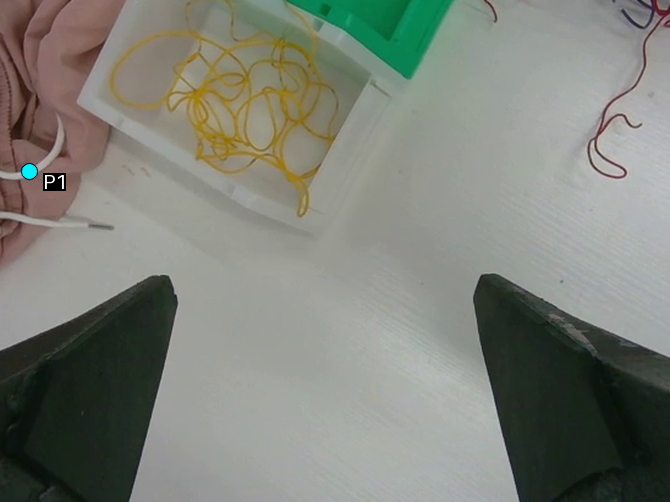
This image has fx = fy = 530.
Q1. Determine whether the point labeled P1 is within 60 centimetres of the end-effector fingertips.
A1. yes

